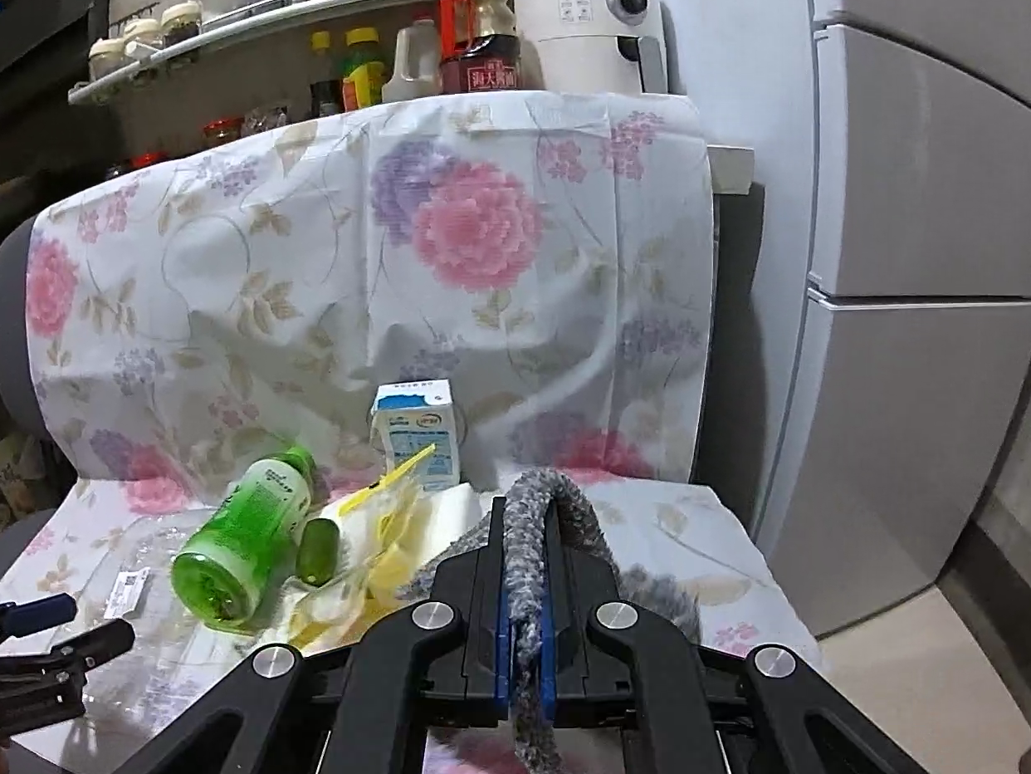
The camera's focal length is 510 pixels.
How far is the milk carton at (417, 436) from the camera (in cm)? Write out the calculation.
Actual span: about 7.0 cm
Edge pixels: (379, 441), (456, 432)
Apparent span = sqrt((456 - 379)^2 + (441 - 432)^2) = 78 px
Distance from the camera = focal length * actual span / apparent span = 510 * 7.0 / 78 = 45.8 cm
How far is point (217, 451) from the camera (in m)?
0.452
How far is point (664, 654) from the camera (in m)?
0.066
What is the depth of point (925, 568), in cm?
67.7
